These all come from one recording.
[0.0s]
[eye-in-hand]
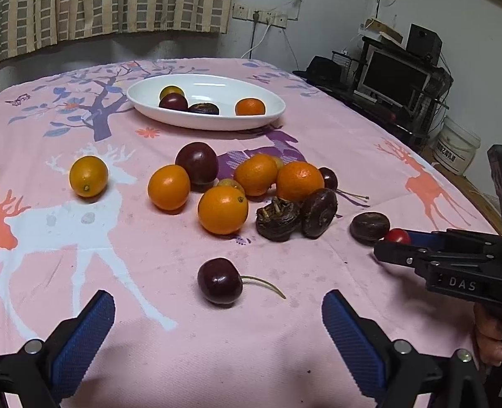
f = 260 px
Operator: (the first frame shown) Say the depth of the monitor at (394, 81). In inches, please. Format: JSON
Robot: {"value_in": 49.9}
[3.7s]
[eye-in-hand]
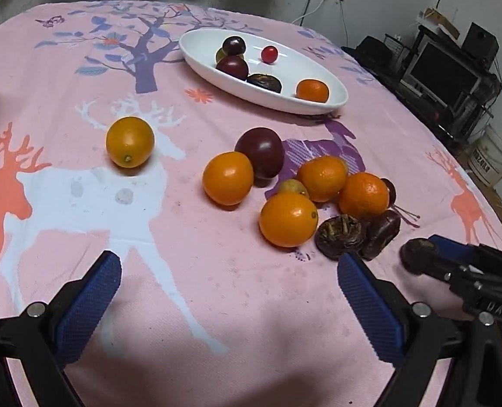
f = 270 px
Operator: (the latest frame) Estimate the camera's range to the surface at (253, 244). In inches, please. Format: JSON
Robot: {"value_in": 7.0}
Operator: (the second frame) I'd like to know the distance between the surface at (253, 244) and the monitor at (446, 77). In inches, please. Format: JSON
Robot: {"value_in": 64.1}
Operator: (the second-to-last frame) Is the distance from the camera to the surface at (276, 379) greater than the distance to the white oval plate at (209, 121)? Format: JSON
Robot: {"value": false}
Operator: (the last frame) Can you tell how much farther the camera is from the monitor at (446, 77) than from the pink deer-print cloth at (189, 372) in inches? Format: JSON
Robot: {"value_in": 38.9}
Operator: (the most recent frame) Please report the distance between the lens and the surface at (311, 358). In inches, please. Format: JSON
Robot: {"value_in": 5.4}
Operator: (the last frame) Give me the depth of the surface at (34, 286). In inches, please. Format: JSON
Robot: {"value_in": 4.2}
